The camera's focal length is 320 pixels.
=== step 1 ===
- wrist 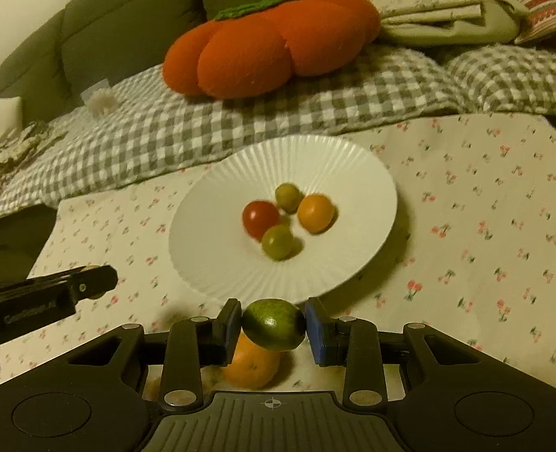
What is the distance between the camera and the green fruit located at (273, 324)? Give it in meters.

Approx. 0.122 m.

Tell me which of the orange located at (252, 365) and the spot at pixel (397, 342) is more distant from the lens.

The orange located at (252, 365).

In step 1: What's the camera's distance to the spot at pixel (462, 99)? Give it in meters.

Approx. 0.337 m.

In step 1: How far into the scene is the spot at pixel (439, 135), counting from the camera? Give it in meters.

Approx. 0.327 m.

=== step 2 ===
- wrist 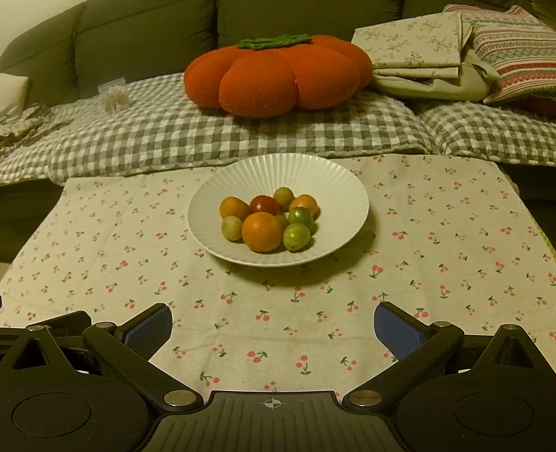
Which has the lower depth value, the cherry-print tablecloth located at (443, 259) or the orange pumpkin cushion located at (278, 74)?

The cherry-print tablecloth.

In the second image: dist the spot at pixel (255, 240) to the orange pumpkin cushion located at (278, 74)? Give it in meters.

Approx. 0.287 m.

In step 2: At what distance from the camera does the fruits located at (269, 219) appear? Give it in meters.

Approx. 0.318 m.

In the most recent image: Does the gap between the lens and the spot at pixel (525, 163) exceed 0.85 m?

No.

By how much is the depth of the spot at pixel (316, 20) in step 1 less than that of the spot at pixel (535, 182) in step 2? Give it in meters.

0.134 m.

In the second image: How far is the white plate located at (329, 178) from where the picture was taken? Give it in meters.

Approx. 0.407 m.

